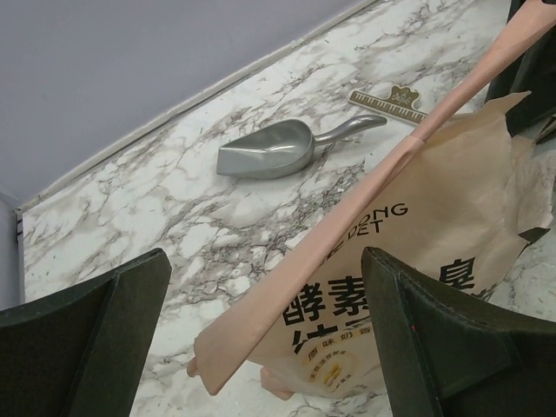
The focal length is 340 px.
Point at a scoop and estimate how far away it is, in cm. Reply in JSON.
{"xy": [276, 151], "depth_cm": 49.8}
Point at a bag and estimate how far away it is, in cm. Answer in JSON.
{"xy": [453, 216], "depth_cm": 15.3}
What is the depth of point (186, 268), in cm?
44.0
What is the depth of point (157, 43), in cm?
54.3
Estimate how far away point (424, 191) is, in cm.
14.8
